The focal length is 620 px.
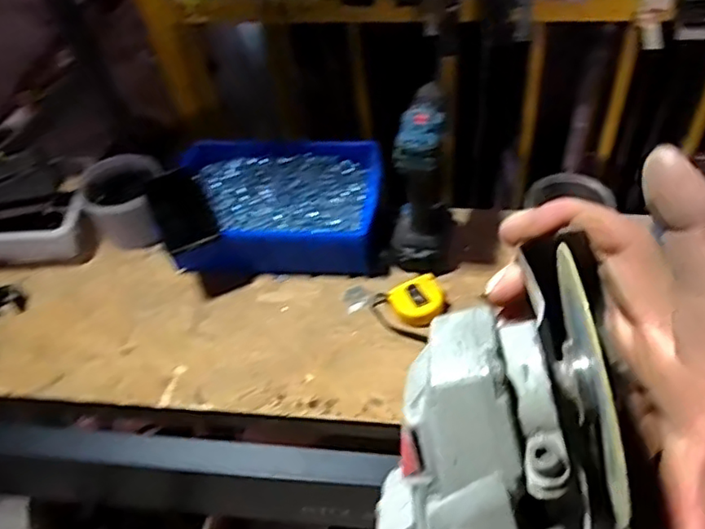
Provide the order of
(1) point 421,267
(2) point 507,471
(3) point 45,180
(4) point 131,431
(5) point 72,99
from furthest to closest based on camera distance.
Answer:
(5) point 72,99, (3) point 45,180, (1) point 421,267, (4) point 131,431, (2) point 507,471

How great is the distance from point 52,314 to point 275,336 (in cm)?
32.1

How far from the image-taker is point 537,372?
0.610ft

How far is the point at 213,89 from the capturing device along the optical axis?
113.3cm

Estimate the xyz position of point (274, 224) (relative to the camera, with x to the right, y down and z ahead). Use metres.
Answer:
(-0.106, -0.053, 0.874)

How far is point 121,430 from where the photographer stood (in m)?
0.73

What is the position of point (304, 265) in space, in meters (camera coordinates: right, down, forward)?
(-0.067, 0.003, 0.895)

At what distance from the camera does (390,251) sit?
2.892ft

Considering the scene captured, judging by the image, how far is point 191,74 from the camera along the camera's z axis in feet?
3.64

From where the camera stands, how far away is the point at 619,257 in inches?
8.84

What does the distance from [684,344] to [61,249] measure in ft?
3.15

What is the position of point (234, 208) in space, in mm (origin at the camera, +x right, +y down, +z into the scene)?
(-166, -78, 906)

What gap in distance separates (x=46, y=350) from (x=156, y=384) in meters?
0.17

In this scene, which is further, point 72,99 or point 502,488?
point 72,99

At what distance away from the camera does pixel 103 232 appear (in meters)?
0.97

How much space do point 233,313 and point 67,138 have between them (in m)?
0.53

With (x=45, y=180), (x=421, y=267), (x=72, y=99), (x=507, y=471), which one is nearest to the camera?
(x=507, y=471)

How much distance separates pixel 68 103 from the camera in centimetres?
115.3

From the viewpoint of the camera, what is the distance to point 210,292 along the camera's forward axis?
0.89 meters

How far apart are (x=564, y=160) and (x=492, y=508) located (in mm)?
2085

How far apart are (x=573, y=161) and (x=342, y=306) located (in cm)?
154.0

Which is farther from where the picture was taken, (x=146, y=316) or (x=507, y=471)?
(x=146, y=316)

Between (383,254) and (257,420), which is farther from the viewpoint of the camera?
(383,254)
